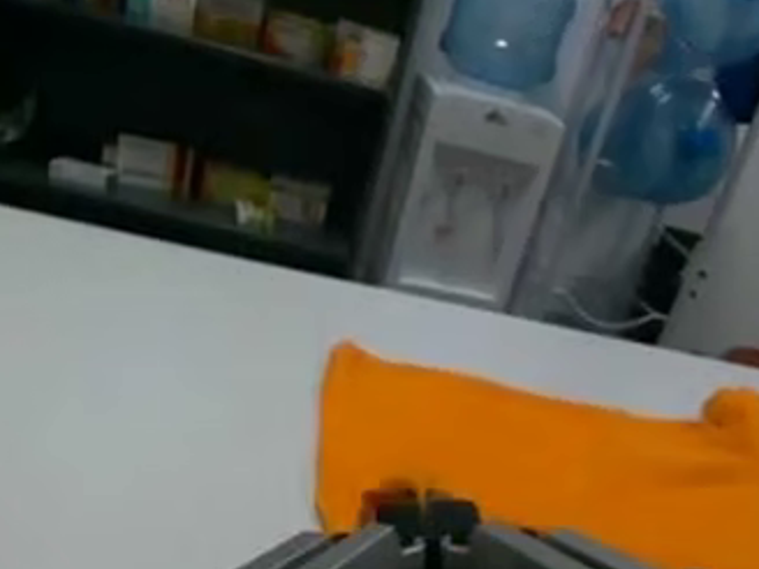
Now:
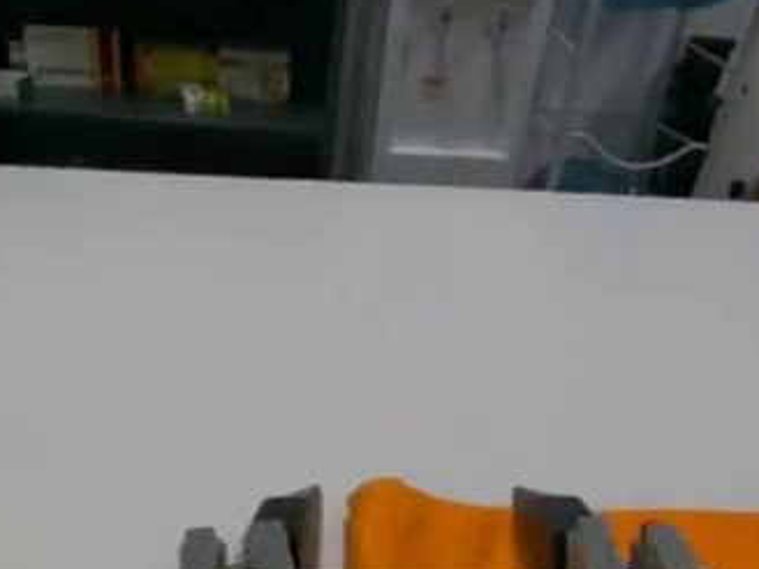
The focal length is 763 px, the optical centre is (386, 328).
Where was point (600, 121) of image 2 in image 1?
[581, 283]
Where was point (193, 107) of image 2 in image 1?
[243, 219]
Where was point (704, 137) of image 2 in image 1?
[666, 310]
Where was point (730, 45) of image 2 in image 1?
[696, 238]
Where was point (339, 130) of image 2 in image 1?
[360, 257]
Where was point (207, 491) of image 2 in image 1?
[259, 409]
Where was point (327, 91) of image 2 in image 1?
[355, 223]
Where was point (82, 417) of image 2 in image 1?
[199, 369]
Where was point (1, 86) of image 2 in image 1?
[93, 178]
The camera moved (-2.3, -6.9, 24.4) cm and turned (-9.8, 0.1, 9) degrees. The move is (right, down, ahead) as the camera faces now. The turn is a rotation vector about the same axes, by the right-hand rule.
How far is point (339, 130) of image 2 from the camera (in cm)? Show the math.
In image 1: (360, 257)
Lens distortion: small
Without the rotation = (360, 257) rotated by (9.8, -0.1, -9) degrees = (336, 128)
Parallax in x = 336 - 339 = -3 px, too small to triangulate
Depth: about 153.0 cm
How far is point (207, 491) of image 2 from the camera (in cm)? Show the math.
In image 1: (259, 409)
Lens distortion: small
Without the rotation = (259, 409) rotated by (9.8, -0.1, -9) degrees = (262, 298)
Parallax in y = 298 - 491 = -193 px
Pixels from centre = 298 - 328 = -30 px
Depth = (focal length * move down - pixels from centre * move ahead) / parallax = (763 * (-6.9) - (-30) * 24.4) / (-193) = (-5264.7 - (-732)) / (-193) = -4532.7 / (-193) = 23.5 cm
